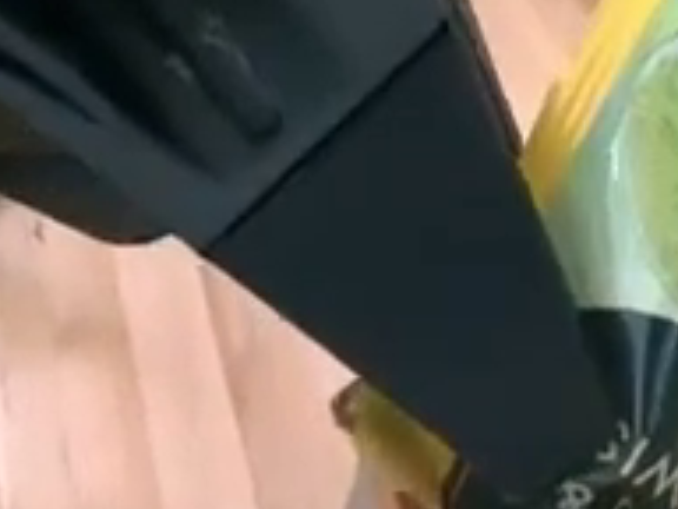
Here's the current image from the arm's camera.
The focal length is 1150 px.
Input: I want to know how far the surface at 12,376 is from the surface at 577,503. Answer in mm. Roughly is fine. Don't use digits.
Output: Five hundred twenty-four millimetres
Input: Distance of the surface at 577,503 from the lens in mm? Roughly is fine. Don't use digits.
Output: Ninety-two millimetres
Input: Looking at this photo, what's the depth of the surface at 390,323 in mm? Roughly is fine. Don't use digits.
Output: Ninety-seven millimetres
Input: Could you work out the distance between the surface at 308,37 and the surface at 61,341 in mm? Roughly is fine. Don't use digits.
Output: Four hundred ninety-two millimetres
